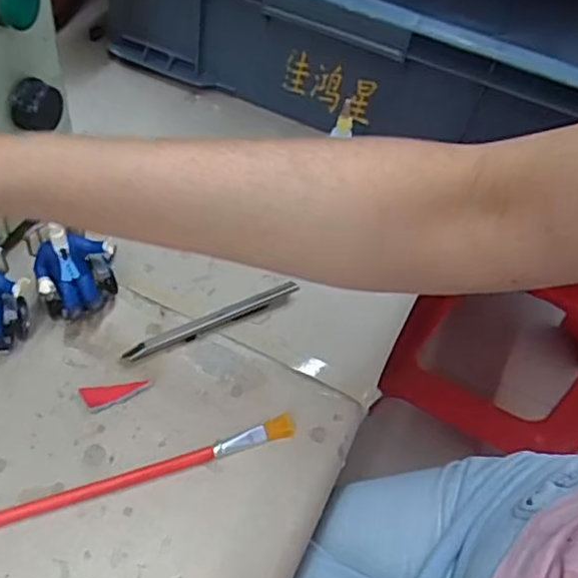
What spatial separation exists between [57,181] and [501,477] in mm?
426

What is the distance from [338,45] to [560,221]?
0.275 meters

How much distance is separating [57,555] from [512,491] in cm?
33.9

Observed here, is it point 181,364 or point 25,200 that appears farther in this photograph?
point 181,364

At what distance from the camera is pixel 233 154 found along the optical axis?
27.9 cm

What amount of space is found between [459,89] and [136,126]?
10.75 inches

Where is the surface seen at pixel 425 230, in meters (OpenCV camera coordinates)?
(0.057, -0.024, 0.293)

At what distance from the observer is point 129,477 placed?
350 millimetres

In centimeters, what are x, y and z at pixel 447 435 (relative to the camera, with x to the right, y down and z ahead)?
(25.5, 24.5, 111.6)

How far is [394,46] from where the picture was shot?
18.43 inches

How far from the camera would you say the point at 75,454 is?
14.03 inches

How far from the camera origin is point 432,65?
0.470m

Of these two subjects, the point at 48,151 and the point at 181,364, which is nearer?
the point at 48,151

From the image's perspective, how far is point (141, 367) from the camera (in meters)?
0.398

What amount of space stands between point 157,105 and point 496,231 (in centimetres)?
38.1

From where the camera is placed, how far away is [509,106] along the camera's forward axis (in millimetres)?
472

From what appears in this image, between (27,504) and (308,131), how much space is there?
380 millimetres

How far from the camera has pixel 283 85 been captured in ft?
1.814

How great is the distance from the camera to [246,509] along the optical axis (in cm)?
35.5

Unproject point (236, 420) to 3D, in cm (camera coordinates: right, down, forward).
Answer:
(-3.2, 7.9, 38.6)
